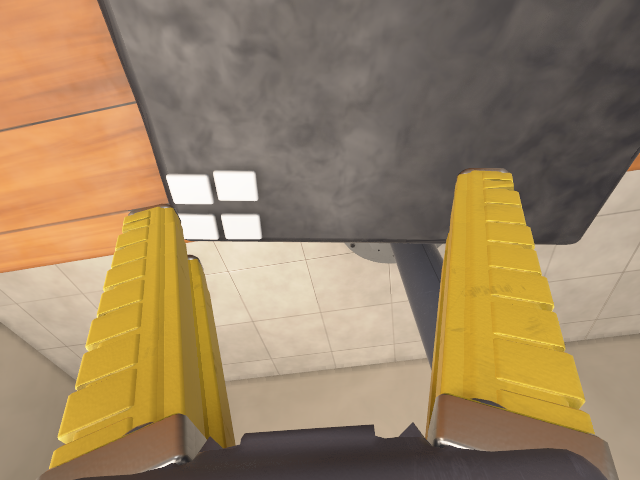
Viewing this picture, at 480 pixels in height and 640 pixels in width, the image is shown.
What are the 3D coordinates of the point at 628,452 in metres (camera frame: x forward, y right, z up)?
(1.473, 1.493, -1.029)

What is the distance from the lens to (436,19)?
0.265m

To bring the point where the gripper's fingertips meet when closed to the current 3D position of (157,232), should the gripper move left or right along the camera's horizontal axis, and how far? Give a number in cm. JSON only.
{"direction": "left", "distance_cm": 6.1}

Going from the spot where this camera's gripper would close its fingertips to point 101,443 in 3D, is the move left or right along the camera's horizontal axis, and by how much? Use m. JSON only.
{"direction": "left", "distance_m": 0.040}

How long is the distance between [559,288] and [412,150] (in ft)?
5.896

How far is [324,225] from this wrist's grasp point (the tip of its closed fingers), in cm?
26.3

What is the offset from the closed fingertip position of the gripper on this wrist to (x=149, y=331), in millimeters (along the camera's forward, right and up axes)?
(-69, -42, -30)

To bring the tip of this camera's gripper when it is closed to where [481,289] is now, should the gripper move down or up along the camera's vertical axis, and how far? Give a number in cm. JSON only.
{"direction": "down", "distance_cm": 1.9}

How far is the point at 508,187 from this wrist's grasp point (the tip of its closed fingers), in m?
0.079

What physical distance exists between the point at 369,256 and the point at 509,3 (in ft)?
3.944

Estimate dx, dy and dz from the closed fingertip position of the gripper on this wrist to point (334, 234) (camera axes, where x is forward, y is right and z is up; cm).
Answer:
(27.2, 2.1, 0.1)

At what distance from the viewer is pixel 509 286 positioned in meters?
0.075

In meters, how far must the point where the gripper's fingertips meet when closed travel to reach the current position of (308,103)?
0.215

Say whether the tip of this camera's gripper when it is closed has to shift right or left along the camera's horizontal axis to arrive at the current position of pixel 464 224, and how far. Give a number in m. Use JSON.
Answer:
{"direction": "right", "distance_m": 0.048}

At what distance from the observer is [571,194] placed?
387mm

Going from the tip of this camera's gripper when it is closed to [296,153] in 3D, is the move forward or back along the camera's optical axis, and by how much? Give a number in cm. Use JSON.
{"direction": "forward", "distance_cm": 20.3}

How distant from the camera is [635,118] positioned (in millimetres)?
326

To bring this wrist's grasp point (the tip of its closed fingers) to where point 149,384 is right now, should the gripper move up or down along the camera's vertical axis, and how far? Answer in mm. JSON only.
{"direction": "down", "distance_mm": 38}

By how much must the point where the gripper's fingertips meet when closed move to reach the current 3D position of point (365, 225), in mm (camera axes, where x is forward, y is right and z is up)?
(264, 63, 13)

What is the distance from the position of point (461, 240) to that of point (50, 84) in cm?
44.8
